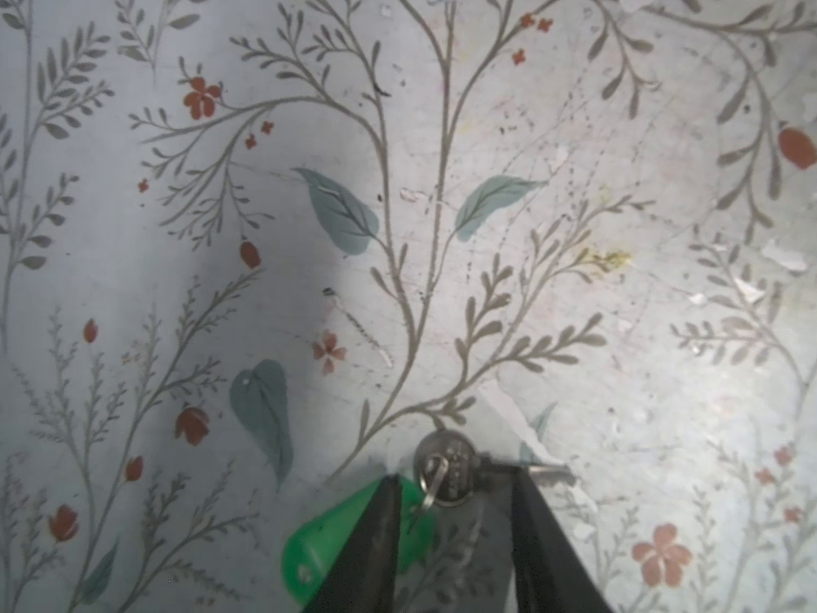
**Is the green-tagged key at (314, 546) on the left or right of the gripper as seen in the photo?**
left

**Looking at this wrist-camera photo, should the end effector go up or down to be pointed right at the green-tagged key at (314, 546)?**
down

